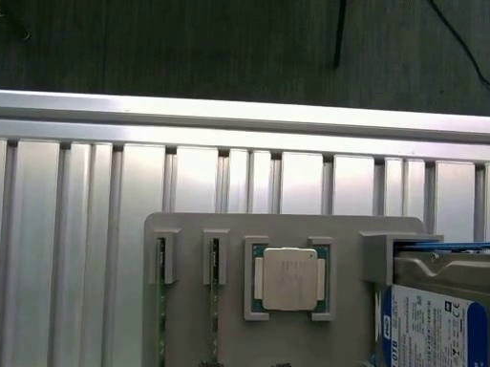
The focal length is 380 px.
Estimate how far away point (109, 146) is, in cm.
28.3
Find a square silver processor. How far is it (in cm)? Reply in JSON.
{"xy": [290, 268], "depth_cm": 26.2}
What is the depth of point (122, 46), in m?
1.146
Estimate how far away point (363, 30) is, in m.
1.188
